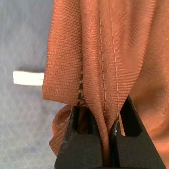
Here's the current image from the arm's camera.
Prompt: how far apart the spot at pixel (20,98) and the white drawstring near (27,78)
(in mm)
Response: 21

Prompt: the depth at the spot at pixel (7,27) (mm)?
Response: 175

Prompt: Check whether the distance from the camera to the white drawstring near (27,78) exceeds 400 millimetres.
Response: no

Prompt: Report the depth value at the spot at pixel (166,4). (in mm)
Response: 160

Prompt: Estimate the real-world distance between the spot at pixel (149,117) and the spot at pixel (166,4). (in mm)
Response: 103

Prompt: Distance, the spot at pixel (0,31) to the spot at pixel (7,27) (mm)?
Response: 8

Prompt: Depth of the spot at pixel (0,31) from the viewer (mm)?
Response: 173

